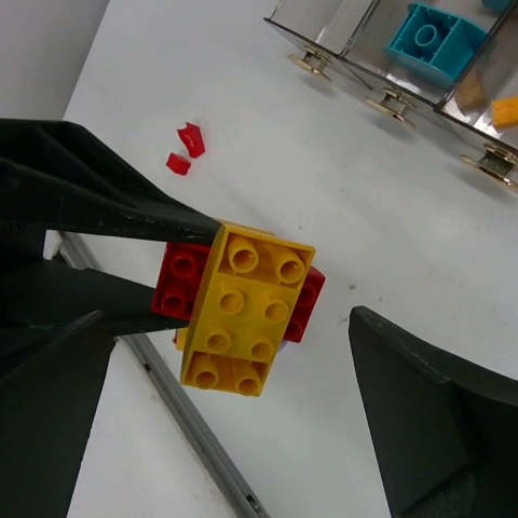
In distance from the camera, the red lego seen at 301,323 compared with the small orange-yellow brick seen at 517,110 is closer.
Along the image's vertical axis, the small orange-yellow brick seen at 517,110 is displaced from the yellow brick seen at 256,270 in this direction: up.
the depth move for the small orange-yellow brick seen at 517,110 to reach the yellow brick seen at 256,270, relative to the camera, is closer
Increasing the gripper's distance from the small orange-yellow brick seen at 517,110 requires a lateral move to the left.
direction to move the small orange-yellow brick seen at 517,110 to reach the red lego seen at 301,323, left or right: left
